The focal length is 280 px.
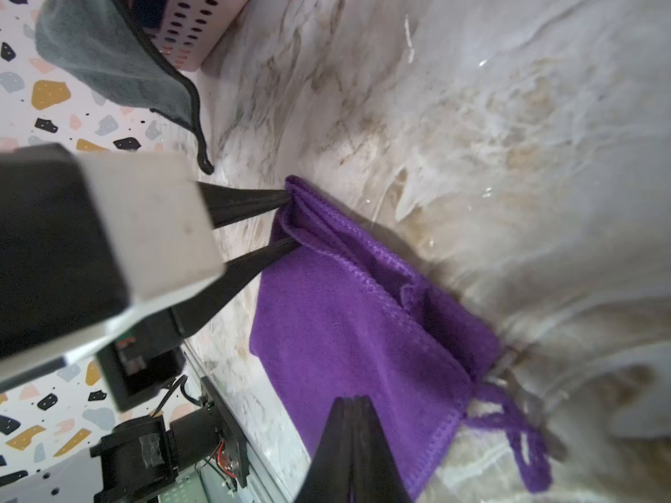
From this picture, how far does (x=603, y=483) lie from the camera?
7.7 cm

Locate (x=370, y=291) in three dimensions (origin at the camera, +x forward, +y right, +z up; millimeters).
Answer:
(132, 17, -18)

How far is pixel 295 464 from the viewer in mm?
252

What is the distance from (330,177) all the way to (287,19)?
0.329ft

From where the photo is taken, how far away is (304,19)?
0.540 feet

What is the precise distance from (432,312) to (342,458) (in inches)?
2.53

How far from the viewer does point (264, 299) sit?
220 mm

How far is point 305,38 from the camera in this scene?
0.544 feet

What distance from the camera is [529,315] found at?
87 mm

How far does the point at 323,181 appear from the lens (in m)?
0.17

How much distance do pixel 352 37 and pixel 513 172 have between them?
0.328ft

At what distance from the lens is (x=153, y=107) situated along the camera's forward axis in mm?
301

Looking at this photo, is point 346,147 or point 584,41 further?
point 346,147

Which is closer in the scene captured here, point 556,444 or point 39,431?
point 556,444

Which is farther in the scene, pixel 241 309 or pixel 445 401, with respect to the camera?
pixel 241 309

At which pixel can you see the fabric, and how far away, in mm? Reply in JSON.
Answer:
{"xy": [348, 331], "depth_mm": 153}

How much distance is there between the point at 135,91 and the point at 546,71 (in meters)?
0.33

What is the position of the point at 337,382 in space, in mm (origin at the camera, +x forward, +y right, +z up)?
(166, 2, -72)
